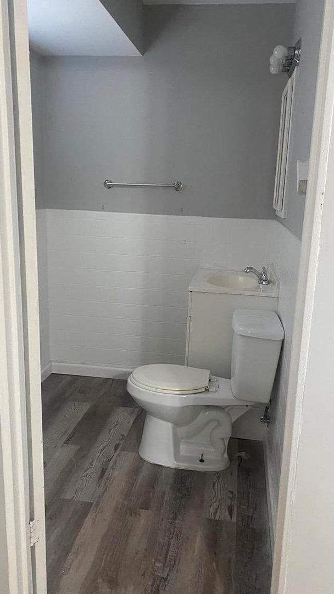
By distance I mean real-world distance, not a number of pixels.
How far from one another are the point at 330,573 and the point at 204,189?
2.40 meters

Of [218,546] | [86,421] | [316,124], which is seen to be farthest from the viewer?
[86,421]

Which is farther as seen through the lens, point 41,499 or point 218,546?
point 218,546

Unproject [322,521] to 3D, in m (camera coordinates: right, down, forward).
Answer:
(0.37, 0.54, 1.19)

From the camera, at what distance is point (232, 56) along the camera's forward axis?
2990mm

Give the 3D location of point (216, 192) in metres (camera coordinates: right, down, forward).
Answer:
(0.31, -0.67, 3.17)

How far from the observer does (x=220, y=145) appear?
3111 millimetres

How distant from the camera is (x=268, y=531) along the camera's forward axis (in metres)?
2.01

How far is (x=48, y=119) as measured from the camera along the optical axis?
3246mm

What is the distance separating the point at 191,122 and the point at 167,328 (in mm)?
1343

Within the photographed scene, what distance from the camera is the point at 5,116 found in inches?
43.6

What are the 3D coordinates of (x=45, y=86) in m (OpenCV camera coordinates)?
(-0.78, -1.36, 3.20)

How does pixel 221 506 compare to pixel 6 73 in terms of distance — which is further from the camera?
pixel 221 506

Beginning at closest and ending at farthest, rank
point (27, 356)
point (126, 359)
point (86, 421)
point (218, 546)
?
point (27, 356) → point (218, 546) → point (86, 421) → point (126, 359)

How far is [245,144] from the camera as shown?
308 centimetres

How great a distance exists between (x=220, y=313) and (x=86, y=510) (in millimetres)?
1149

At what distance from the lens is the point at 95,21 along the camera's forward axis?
7.83 feet

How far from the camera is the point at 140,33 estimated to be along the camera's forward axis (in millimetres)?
2923

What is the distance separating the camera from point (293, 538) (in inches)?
47.9

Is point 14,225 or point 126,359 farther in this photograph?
point 126,359

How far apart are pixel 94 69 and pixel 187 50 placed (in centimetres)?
59

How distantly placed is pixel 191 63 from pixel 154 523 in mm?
2568

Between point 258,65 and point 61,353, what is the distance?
7.52 feet
